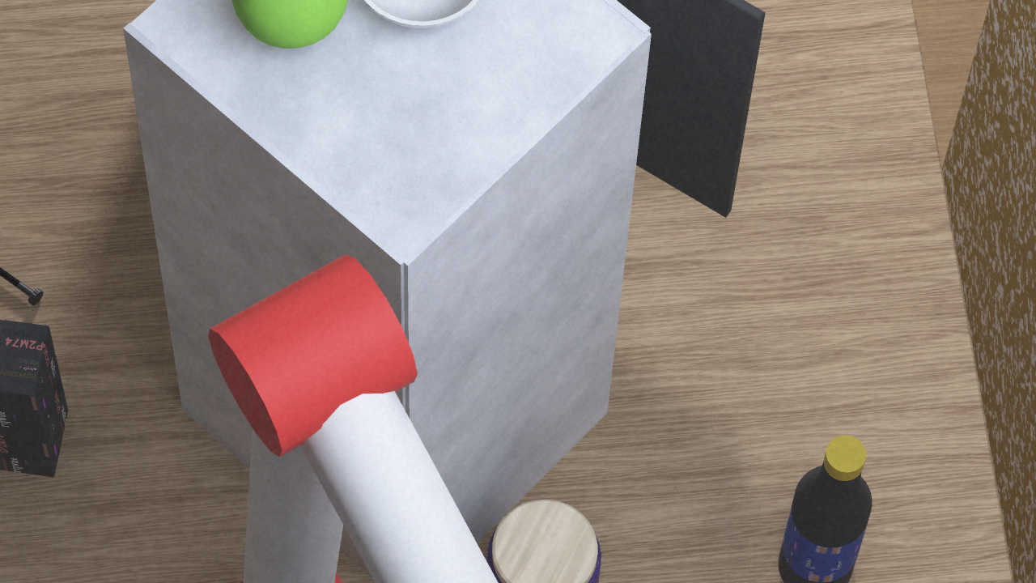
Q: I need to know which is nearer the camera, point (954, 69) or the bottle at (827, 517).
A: bottle at (827, 517)
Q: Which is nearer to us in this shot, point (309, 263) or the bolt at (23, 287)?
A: point (309, 263)
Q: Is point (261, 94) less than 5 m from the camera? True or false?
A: True.
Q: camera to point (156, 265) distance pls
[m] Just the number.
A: 2.96
